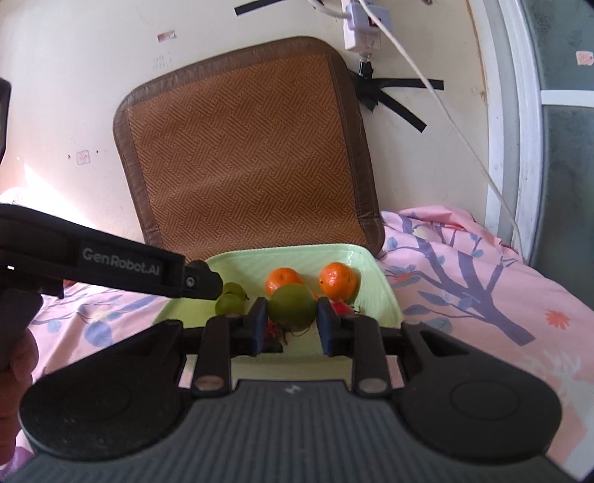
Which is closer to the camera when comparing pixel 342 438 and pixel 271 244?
pixel 342 438

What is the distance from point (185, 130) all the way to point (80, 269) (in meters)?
0.364

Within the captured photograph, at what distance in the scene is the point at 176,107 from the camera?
14.17 inches

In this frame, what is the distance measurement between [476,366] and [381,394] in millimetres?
28

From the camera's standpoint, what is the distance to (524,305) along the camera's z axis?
0.204 meters

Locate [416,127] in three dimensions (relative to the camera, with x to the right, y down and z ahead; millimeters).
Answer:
(205, -183, 395)

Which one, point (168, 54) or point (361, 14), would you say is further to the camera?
point (168, 54)

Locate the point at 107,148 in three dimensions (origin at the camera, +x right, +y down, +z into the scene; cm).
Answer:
(-32.3, -16.0, 38.8)

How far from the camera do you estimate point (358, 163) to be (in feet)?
1.282

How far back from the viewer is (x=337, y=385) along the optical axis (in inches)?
2.23

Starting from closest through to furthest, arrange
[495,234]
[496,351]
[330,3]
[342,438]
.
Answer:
[342,438] < [496,351] < [330,3] < [495,234]

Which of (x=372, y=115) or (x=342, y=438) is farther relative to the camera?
(x=372, y=115)

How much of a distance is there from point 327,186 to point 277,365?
30.5 centimetres

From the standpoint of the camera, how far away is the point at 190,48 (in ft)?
1.120

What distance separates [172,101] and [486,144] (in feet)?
1.808

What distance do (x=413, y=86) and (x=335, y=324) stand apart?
0.429 metres

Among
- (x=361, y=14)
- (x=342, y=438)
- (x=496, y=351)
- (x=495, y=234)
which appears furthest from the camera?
(x=495, y=234)

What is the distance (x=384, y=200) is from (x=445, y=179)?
0.409 ft

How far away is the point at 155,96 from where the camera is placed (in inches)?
13.90

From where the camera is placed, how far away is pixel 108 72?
33.9cm

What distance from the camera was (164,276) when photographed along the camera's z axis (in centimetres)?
9.8

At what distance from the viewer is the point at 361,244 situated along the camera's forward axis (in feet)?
1.295

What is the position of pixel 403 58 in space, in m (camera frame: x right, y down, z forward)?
(0.183, -0.295, 0.355)
